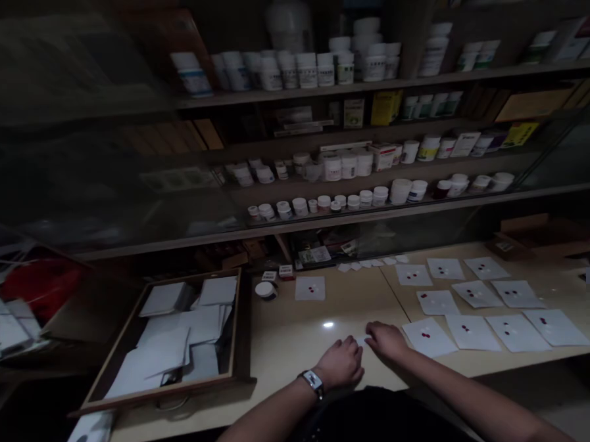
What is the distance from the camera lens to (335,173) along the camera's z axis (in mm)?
479

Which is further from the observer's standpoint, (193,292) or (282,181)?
(193,292)

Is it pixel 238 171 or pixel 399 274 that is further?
pixel 399 274

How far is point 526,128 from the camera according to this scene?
44.9 centimetres

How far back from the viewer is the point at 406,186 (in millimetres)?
513

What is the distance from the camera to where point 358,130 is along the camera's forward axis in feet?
1.687

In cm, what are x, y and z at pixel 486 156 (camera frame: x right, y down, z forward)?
(51.8, -23.2, 50.3)

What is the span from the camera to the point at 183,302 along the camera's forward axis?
0.683 m

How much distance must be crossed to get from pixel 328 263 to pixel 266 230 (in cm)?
34.5

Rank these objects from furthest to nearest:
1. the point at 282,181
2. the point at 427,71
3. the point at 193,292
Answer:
the point at 193,292 → the point at 282,181 → the point at 427,71

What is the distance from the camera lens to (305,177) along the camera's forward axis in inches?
19.47

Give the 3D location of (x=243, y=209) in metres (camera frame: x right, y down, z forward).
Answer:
(-0.126, -0.042, 0.541)

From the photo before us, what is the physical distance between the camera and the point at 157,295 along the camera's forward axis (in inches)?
27.16

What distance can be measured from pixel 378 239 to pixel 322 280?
0.276 metres

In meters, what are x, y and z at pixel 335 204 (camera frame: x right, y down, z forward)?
(0.108, -0.058, 0.532)

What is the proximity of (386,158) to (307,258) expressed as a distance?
0.524 meters

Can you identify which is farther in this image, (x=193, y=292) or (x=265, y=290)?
(x=193, y=292)

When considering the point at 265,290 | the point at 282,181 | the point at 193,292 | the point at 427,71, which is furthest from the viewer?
the point at 193,292

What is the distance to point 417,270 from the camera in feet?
2.279

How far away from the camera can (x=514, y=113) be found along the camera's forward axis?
405 mm

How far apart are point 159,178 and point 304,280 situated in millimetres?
579

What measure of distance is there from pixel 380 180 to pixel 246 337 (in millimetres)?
684

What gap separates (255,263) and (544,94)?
3.173ft
